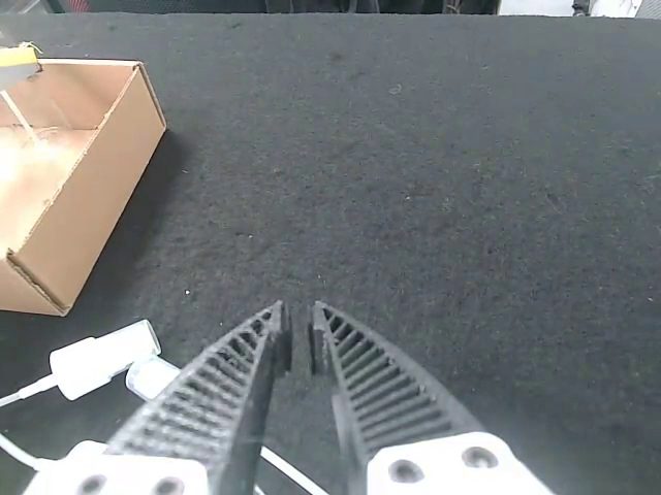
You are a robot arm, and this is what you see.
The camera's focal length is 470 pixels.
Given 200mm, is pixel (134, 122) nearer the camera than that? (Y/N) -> N
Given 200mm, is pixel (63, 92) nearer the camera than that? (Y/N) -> N
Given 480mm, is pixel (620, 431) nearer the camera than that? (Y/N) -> Y
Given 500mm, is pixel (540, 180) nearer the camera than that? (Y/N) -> Y
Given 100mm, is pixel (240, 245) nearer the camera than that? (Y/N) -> N
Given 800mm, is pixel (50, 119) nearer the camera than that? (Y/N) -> Y
